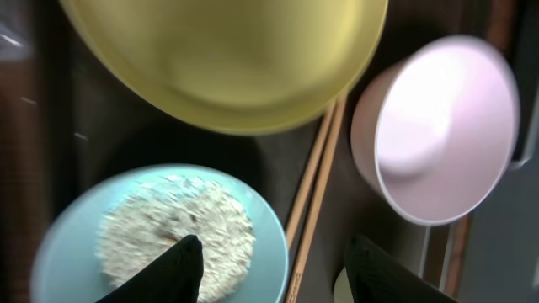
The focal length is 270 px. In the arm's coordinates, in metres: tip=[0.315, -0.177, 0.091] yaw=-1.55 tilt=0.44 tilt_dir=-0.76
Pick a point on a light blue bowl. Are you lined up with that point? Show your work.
Light blue bowl: pixel (70, 281)
Spot straight below the gripper: (231, 190)
Offset right in the image ≈ -0.084 m
Offset up in the image ≈ -0.038 m
Image right, in the arm's axes = (cos(yaw), sin(yaw)) = (cos(-1.55), sin(-1.55)) = (0.021, -1.000)
Image up, in the arm's axes = (-sin(yaw), cos(yaw)) = (1.000, 0.021)
Move = offset right * image right + offset up * image up = -0.084 * (0.021, -1.000) + (-0.038) * (1.000, 0.021) = (-0.040, 0.083) m
Goal = tip + move = (0.315, -0.177) + (-0.040, 0.083) = (0.275, -0.094) m
Length of the move = sqrt((-0.040)^2 + 0.083^2) = 0.092 m
Lined up (within 0.02 m)? 0.092 >= 0.02, so no
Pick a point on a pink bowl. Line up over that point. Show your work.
Pink bowl: pixel (434, 123)
Spot straight below the gripper: (231, 190)
Offset right in the image ≈ 0.170 m
Offset up in the image ≈ 0.039 m
Image right, in the arm's axes = (cos(yaw), sin(yaw)) = (cos(-1.55), sin(-1.55)) = (0.021, -1.000)
Image up, in the arm's axes = (-sin(yaw), cos(yaw)) = (1.000, 0.021)
Move = offset right * image right + offset up * image up = 0.170 * (0.021, -1.000) + 0.039 * (1.000, 0.021) = (0.043, -0.169) m
Goal = tip + move = (0.315, -0.177) + (0.043, -0.169) = (0.358, -0.346) m
Length of the move = sqrt(0.043^2 + (-0.169)^2) = 0.174 m
Lined up to begin with (within 0.02 m)? 0.174 >= 0.02, so no
